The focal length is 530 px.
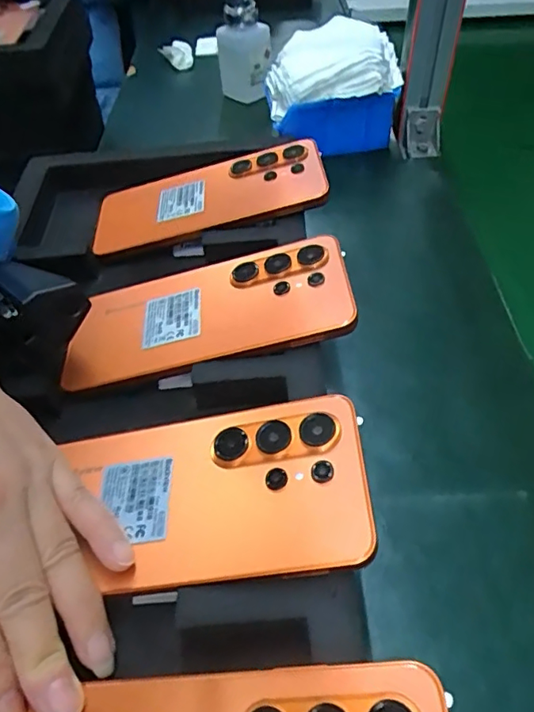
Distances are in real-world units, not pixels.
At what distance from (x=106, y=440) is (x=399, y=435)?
0.635 feet

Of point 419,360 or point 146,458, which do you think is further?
point 419,360

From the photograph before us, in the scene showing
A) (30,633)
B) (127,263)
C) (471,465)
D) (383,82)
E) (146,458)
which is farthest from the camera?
(383,82)

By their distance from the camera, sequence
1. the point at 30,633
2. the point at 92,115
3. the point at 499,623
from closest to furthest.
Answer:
the point at 30,633
the point at 499,623
the point at 92,115

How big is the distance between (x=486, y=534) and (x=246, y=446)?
164mm

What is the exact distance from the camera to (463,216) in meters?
0.56

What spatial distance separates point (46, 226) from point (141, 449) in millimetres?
267

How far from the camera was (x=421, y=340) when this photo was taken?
413mm

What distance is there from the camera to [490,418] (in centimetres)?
36.4

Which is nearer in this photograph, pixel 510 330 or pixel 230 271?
pixel 230 271

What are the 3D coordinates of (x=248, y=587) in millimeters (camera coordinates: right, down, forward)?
(-7, 90, 208)

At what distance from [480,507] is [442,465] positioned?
3.3cm

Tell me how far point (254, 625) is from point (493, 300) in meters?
0.34

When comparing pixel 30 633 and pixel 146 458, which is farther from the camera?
pixel 146 458

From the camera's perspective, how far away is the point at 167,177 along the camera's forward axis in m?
0.41

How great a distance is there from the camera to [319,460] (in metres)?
0.23

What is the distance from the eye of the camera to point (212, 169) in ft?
1.34

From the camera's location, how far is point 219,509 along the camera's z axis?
0.23m

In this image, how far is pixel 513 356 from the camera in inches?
15.66

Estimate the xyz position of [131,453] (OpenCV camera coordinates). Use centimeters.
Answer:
(-6.5, 4.7, 25.6)

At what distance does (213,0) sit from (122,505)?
42.11 inches

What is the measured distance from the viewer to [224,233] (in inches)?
14.17

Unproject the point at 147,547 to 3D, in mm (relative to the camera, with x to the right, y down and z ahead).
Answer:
(-50, 80, 224)
